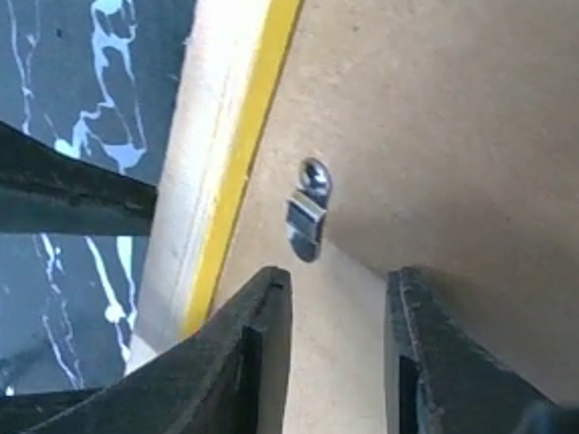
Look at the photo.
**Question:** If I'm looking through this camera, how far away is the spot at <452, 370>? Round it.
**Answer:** approximately 9 centimetres

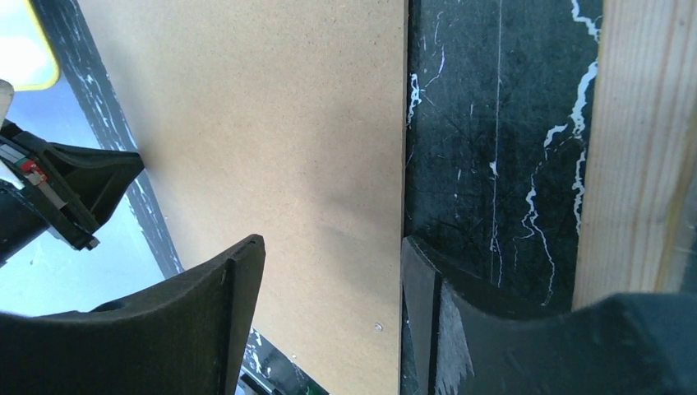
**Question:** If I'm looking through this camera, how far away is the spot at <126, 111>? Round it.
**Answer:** approximately 33 centimetres

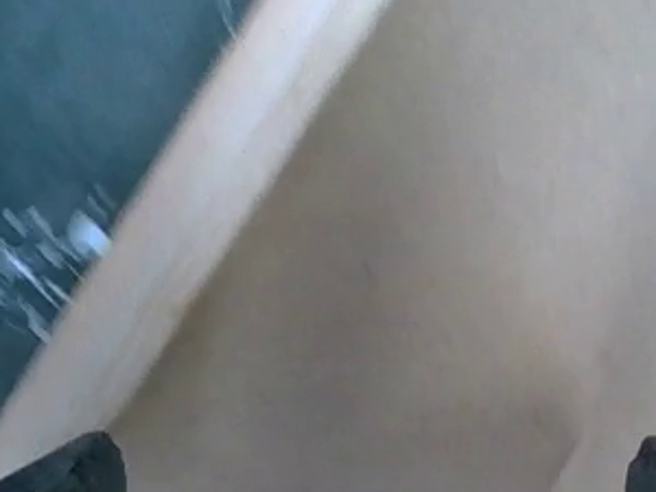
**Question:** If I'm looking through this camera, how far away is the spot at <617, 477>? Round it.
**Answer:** approximately 18 centimetres

